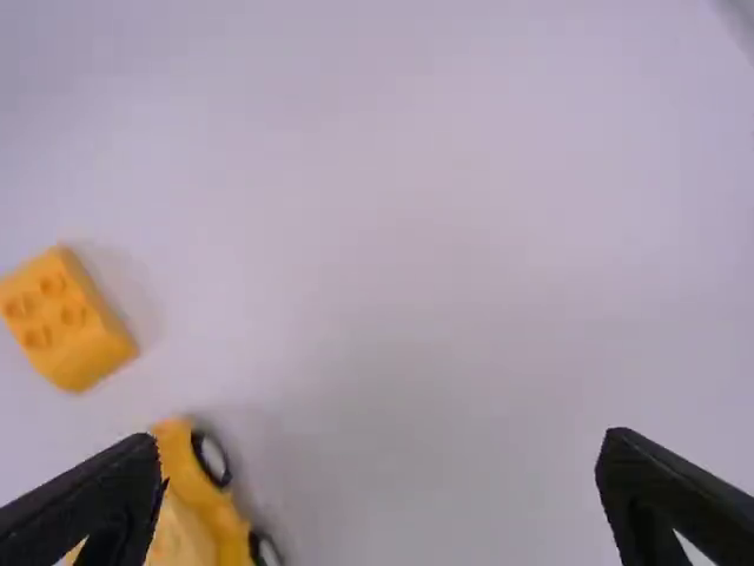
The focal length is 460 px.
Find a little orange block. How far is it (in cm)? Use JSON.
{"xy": [71, 324], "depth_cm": 19.1}
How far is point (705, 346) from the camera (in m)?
0.232
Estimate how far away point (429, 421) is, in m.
0.215
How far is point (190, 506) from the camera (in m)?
0.174
